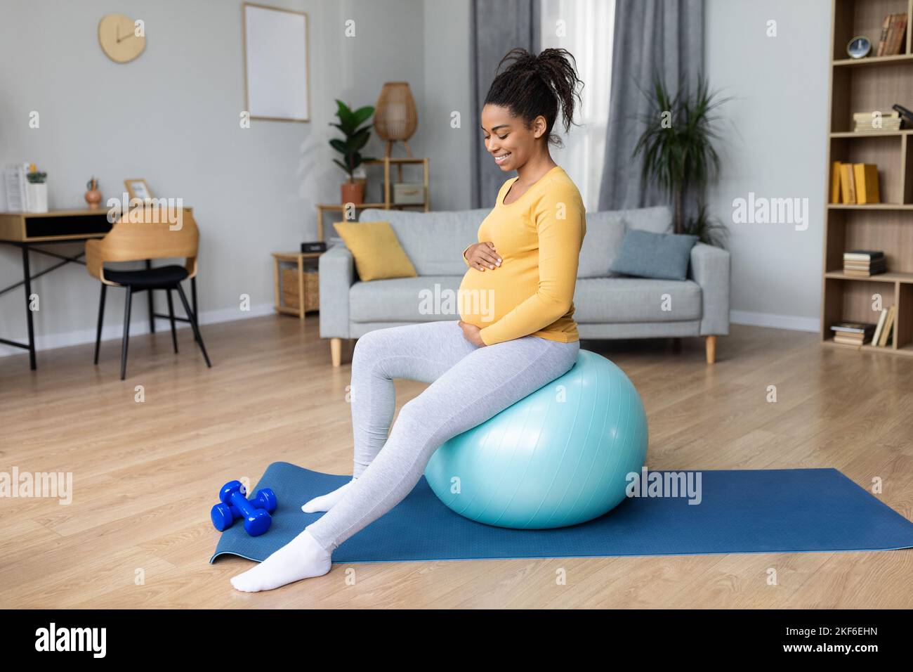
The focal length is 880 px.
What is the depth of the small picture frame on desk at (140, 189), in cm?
497.3
